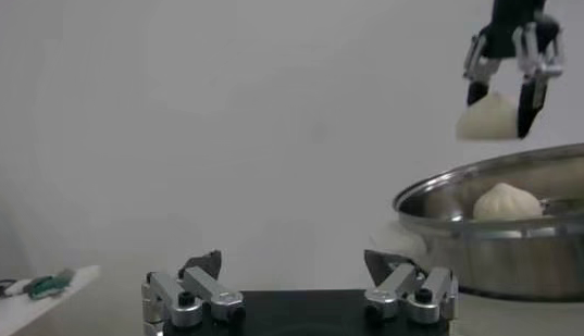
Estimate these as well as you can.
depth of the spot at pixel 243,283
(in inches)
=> 29.4 in
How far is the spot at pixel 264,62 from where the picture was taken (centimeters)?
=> 70.0 cm
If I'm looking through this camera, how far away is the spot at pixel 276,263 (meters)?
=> 0.741 m
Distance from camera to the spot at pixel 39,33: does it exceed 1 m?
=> no
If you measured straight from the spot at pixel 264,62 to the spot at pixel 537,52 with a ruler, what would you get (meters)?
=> 0.452 m
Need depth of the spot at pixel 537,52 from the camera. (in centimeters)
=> 37.4 cm
